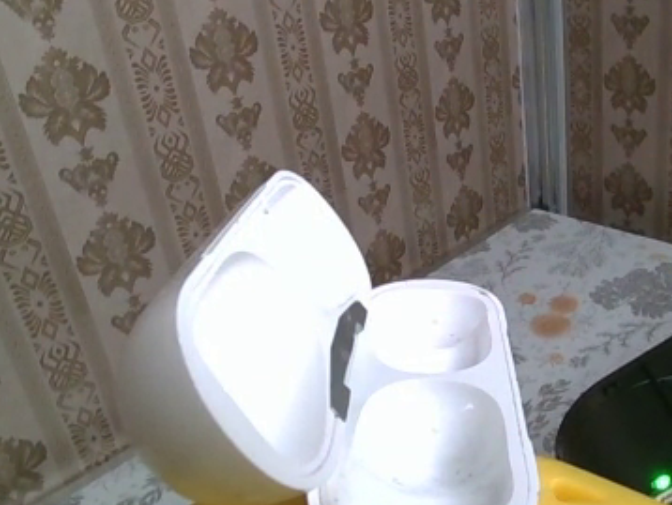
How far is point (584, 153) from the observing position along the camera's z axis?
3.039 ft

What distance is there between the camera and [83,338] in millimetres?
633

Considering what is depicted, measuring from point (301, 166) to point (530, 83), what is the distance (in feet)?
1.190

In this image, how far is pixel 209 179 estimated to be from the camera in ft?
2.195

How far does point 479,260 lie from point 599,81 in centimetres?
26.9

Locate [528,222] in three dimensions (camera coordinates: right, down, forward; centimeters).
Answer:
(24.4, -3.8, 90.8)

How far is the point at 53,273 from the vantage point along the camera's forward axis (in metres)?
0.603

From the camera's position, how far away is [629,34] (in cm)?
80.8

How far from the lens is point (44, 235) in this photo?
590 mm

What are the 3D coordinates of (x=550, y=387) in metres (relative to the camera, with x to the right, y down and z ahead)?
(0.187, 0.117, 0.624)

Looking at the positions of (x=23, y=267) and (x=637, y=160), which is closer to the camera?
(x=23, y=267)

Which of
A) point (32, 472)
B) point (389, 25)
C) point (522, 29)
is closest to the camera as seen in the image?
point (32, 472)

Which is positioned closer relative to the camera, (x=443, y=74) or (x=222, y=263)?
(x=222, y=263)

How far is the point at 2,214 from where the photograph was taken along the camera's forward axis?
1.859 ft

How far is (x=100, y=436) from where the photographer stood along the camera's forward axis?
2.183 ft

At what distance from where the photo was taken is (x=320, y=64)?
71.2cm

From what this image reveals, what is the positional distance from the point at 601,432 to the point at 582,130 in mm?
795

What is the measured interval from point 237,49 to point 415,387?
2.007ft

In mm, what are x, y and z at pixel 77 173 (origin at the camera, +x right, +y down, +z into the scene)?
(-202, -62, 594)

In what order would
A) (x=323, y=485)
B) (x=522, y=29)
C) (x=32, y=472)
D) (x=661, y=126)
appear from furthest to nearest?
1. (x=522, y=29)
2. (x=661, y=126)
3. (x=32, y=472)
4. (x=323, y=485)

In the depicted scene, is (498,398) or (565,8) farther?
(565,8)

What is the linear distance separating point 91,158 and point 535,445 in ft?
1.371

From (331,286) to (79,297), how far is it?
22.32 inches
